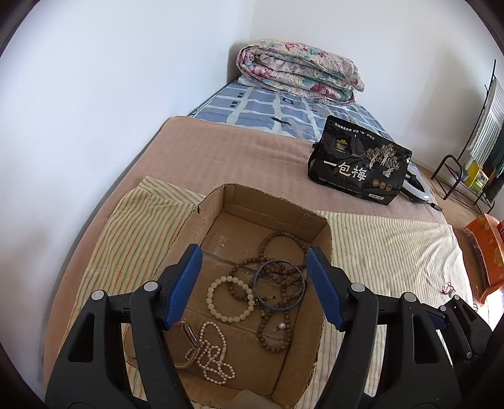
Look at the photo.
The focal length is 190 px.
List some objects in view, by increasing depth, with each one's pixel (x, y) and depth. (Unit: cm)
1. white pearl necklace: [215, 354]; 16.2 cm
2. white pearl necklace: [209, 300]; 20.9 cm
3. brown wooden bead necklace: [285, 278]; 24.3 cm
4. cardboard box: [230, 226]; 29.0 cm
5. black snack bag: [348, 157]; 37.3 cm
6. folded floral quilt: [300, 70]; 87.4 cm

